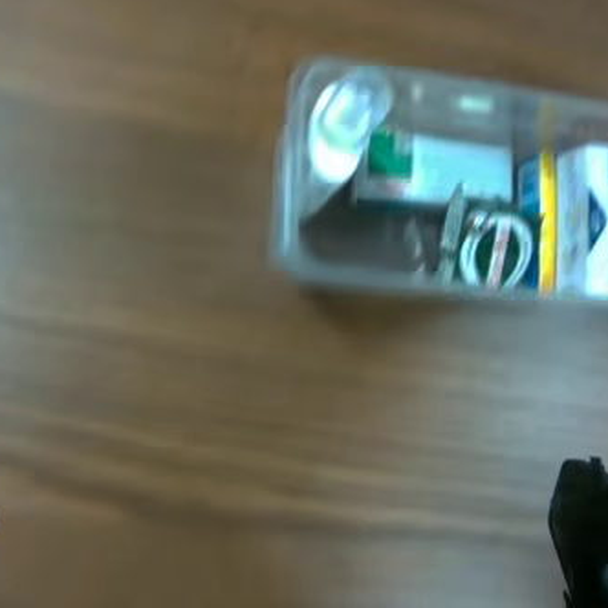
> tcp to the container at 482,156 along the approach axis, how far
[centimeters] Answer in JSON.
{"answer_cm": 36.4}
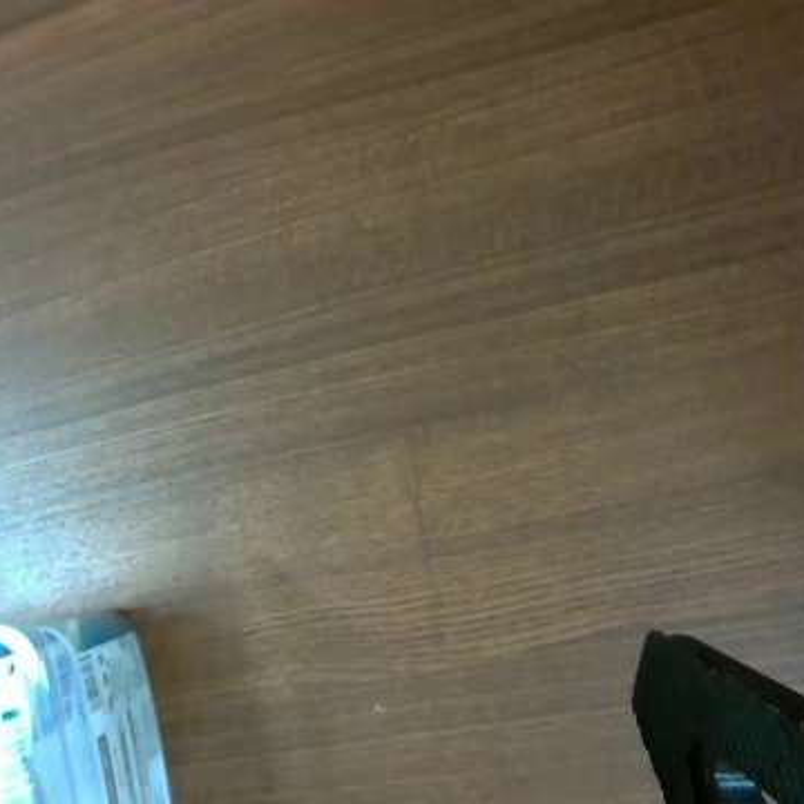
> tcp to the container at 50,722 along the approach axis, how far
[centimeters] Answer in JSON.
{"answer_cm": 12.3}
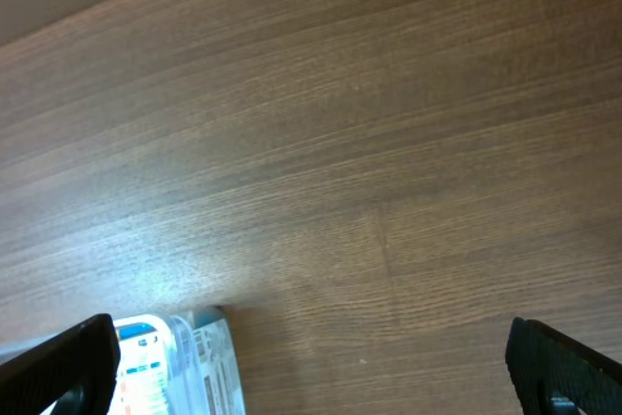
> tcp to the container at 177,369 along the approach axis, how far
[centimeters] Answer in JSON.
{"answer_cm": 12.3}
